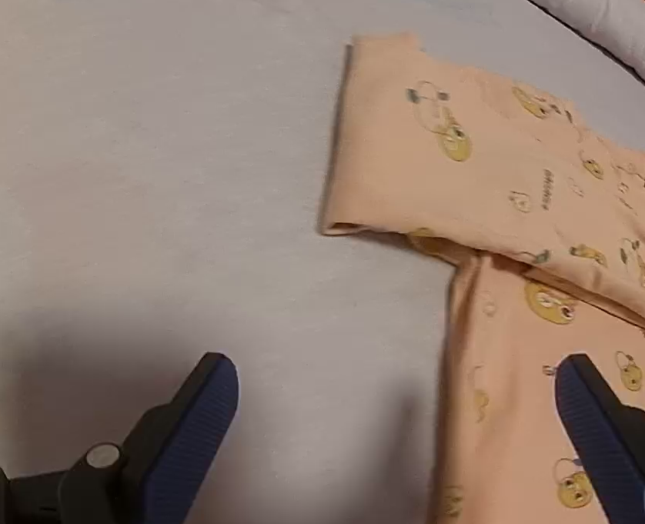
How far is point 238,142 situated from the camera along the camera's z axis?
21.7 centimetres

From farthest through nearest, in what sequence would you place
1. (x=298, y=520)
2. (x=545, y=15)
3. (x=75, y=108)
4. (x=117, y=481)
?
(x=545, y=15) > (x=75, y=108) > (x=298, y=520) > (x=117, y=481)

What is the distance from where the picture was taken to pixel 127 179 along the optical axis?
7.42 inches

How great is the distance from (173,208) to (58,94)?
90 mm

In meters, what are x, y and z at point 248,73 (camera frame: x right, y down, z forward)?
(-0.043, -0.102, 0.241)

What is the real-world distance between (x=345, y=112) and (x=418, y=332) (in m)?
0.125

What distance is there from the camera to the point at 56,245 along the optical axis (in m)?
0.165

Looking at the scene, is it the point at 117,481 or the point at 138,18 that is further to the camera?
the point at 138,18

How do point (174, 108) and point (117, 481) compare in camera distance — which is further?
point (174, 108)

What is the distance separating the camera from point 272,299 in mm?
187

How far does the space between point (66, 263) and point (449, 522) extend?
0.178 m

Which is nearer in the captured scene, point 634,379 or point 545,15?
point 634,379

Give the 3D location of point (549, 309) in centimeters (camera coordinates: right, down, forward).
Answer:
(12.1, 2.7, 23.1)

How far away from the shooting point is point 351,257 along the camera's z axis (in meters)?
0.209

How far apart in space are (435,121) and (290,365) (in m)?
0.164

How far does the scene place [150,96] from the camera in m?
0.212

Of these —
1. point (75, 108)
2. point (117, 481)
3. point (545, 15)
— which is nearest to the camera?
point (117, 481)

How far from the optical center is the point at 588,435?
3.38 inches

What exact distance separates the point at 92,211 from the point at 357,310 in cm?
11.9

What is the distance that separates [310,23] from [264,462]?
259mm

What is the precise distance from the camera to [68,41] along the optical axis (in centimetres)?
21.0

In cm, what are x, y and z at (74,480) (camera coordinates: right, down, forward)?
(-4.8, 4.1, 7.2)

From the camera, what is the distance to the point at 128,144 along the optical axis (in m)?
0.196
